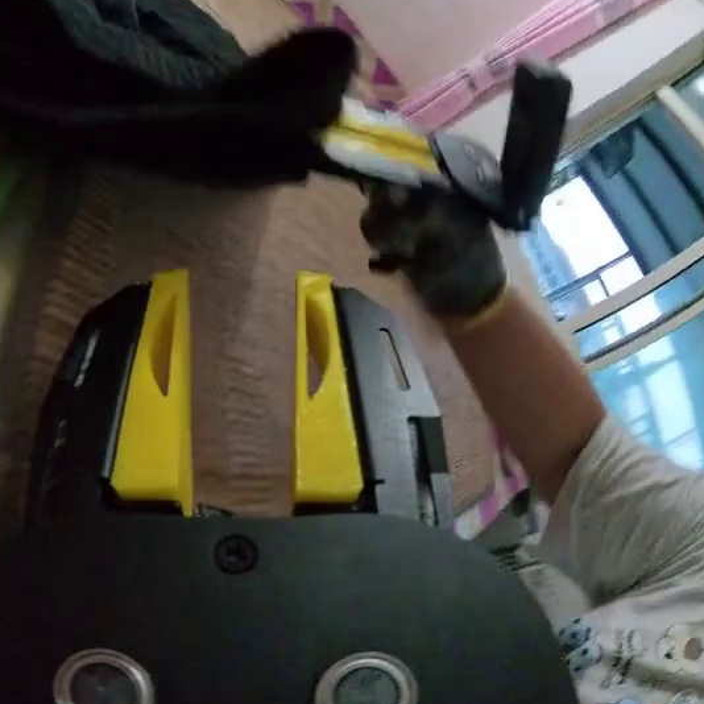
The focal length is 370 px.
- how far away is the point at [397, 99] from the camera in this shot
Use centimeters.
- approximately 197.2 centimeters
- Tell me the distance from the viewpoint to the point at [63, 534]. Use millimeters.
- approximately 45 millimeters
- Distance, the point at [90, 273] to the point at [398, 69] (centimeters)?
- approximately 230.0 centimeters
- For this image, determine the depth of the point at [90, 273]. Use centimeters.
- approximately 17.0 centimeters
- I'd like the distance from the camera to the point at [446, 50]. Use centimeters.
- approximately 168.4 centimeters
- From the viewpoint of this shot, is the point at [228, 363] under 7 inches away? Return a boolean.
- false
